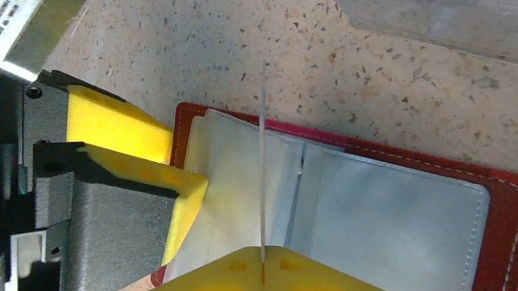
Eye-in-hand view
the wallet at <503, 201> left/right of gripper:
right
